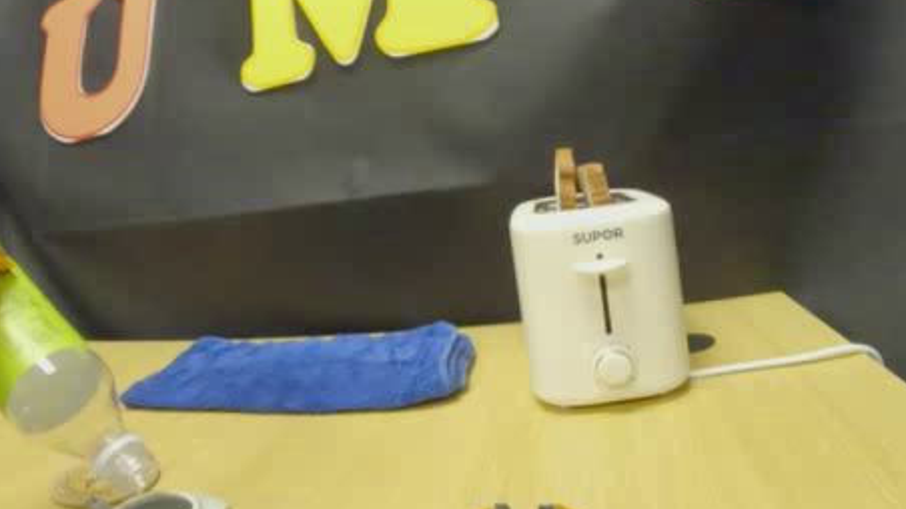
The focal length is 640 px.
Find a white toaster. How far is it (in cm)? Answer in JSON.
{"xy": [596, 261], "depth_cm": 45.4}
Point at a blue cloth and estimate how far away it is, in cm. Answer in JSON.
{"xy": [345, 371], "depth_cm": 57.4}
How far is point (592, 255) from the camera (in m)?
0.455
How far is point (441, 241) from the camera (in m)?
0.729
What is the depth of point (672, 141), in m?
0.663
